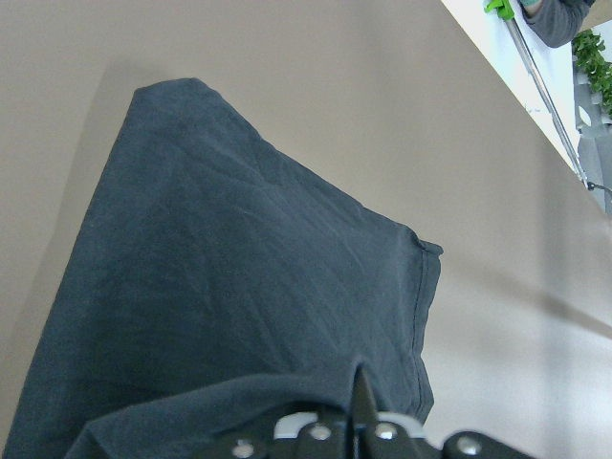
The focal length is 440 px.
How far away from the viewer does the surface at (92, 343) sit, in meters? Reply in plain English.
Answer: In camera coordinates, the surface at (92, 343) has a depth of 0.238 meters.
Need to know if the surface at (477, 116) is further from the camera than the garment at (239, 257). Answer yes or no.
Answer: Yes.
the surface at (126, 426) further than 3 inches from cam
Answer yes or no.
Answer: Yes.
